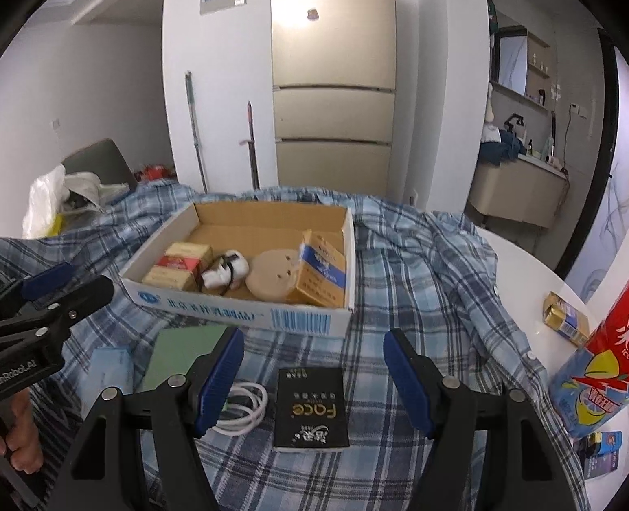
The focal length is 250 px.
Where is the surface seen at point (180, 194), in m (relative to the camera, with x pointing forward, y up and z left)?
(0.457, 0.129, 0.277)

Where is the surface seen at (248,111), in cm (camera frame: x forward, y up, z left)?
(111.8, 75.4, 33.7)

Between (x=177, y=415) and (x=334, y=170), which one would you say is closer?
(x=177, y=415)

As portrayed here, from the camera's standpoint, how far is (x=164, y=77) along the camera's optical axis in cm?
119.3

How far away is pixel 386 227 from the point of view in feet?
1.097

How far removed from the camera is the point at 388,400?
164 millimetres

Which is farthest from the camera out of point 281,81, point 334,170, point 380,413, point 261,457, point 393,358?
point 334,170

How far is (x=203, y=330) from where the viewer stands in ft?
0.671

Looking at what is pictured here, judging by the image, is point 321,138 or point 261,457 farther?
point 321,138

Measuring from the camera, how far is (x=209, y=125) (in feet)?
4.731

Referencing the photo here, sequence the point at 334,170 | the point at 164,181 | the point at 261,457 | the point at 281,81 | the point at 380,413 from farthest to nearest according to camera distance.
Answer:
the point at 334,170 > the point at 281,81 > the point at 164,181 > the point at 380,413 > the point at 261,457

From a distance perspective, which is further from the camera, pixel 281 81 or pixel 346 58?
pixel 281 81

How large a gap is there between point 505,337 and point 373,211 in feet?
0.811

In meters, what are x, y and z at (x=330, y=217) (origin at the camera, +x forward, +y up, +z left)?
(0.343, 0.052, -0.022)

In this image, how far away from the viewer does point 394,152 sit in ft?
4.893

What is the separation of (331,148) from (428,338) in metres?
1.001

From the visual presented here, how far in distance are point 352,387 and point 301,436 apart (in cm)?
6.3

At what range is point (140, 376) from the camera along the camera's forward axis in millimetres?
165

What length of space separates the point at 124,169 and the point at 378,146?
116.0 centimetres

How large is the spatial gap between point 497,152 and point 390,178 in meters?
0.778

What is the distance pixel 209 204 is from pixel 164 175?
2.894 meters

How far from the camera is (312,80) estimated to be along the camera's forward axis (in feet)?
2.824

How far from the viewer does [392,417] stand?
0.497 feet
